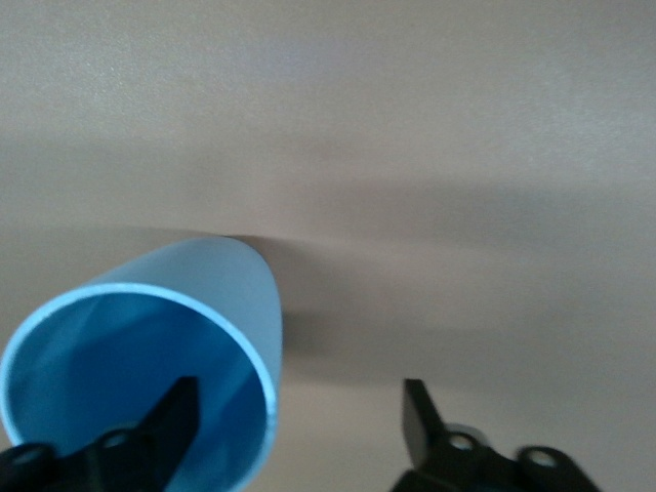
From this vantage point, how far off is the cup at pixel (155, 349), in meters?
approx. 0.177 meters
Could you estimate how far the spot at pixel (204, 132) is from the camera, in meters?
approx. 0.193 meters
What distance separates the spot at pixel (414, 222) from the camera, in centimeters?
approx. 20.7 centimeters
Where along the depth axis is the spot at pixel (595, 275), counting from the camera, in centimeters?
approx. 21.6 centimeters
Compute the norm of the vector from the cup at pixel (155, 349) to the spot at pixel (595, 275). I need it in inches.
approx. 9.0 inches
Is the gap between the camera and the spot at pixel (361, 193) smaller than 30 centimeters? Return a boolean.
true
